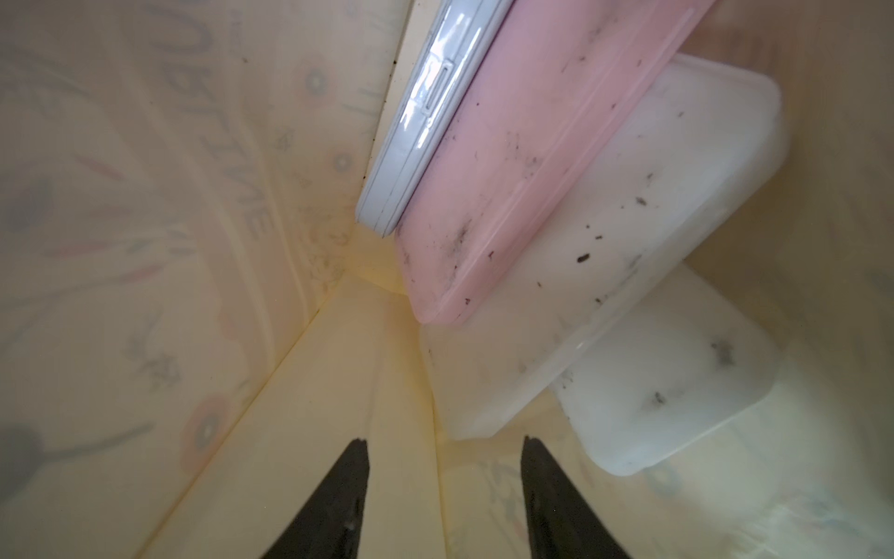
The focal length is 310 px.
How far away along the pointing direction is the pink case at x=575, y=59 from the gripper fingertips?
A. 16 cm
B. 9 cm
B.
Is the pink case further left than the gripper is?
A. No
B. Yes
A.
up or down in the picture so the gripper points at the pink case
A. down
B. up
B.
